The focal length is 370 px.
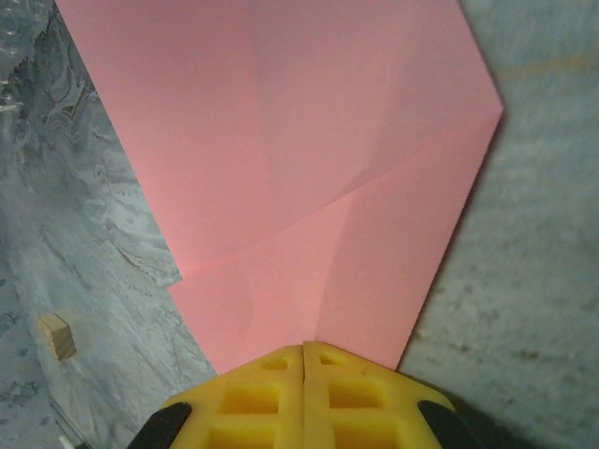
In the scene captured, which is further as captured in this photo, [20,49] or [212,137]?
[20,49]

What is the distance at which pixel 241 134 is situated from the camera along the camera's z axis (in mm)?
88

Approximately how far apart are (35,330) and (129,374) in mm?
401

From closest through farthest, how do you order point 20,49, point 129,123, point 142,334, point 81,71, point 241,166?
point 241,166, point 129,123, point 81,71, point 142,334, point 20,49

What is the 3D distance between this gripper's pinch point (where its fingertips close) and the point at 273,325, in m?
0.01

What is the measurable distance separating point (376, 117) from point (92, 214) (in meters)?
0.18

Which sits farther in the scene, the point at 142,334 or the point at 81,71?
the point at 142,334

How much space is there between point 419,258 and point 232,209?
0.05 meters

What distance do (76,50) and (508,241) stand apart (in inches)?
7.22

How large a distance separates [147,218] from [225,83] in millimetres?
79

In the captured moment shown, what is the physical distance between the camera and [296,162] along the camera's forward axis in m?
0.08

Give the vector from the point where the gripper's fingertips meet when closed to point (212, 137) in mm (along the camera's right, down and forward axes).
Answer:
(-24, -58, 4)

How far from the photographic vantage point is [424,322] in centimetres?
6.9

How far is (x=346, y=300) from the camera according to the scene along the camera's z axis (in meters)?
0.08

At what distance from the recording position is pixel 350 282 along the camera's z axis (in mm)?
77

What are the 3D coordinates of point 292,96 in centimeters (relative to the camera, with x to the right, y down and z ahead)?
(-0.2, -2.6, 7.5)

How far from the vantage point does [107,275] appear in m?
0.20

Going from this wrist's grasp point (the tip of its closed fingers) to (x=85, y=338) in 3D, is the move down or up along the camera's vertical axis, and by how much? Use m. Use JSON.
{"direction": "down", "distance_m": 0.054}

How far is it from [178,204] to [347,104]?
0.238ft

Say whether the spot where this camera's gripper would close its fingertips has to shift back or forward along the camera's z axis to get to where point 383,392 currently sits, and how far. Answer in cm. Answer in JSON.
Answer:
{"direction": "back", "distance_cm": 2.4}

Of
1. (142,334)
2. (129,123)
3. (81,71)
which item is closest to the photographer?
(129,123)

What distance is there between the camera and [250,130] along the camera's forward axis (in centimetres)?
8.6

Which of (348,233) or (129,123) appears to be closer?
(348,233)

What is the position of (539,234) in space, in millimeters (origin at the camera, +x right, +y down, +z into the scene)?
(34, 1, 52)

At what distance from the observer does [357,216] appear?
71 millimetres

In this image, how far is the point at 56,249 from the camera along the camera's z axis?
28.3 cm

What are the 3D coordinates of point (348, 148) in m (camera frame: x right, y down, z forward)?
(0.009, -0.014, 0.069)
